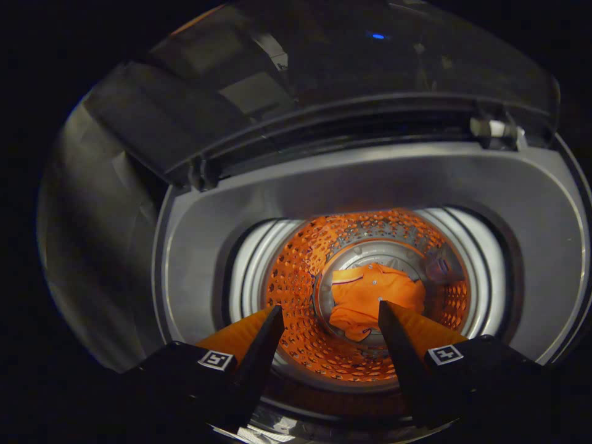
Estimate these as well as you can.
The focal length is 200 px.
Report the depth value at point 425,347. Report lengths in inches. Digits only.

2.5

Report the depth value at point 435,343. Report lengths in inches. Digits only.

2.5

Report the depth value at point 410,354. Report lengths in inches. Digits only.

2.4

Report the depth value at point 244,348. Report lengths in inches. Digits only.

3.3

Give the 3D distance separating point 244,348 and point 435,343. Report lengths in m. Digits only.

0.103

